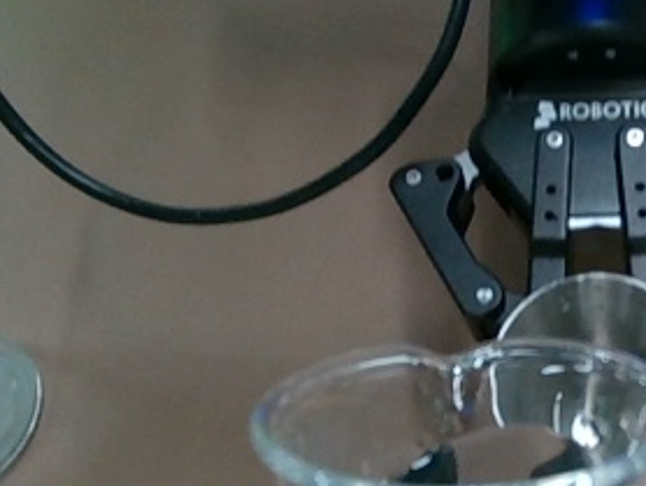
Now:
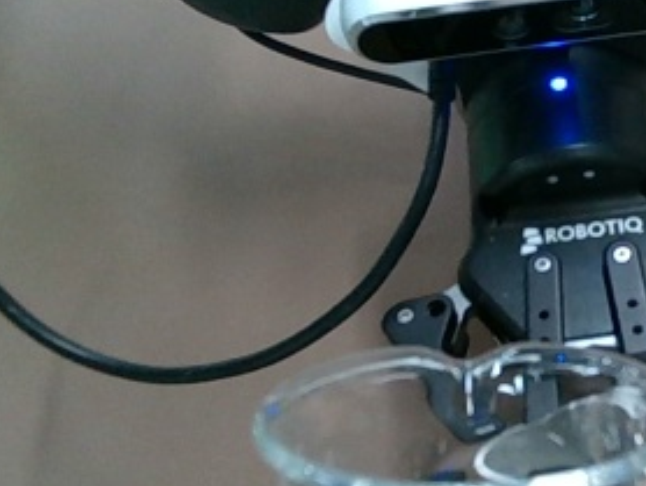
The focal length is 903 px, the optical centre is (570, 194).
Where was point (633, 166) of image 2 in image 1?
moved
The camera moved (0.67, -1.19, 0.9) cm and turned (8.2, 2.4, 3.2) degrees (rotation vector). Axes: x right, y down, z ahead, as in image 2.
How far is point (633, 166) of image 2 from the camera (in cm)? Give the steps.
Same point in image 1: it moved, so can't triangulate
Depth ≈ 25.2 cm
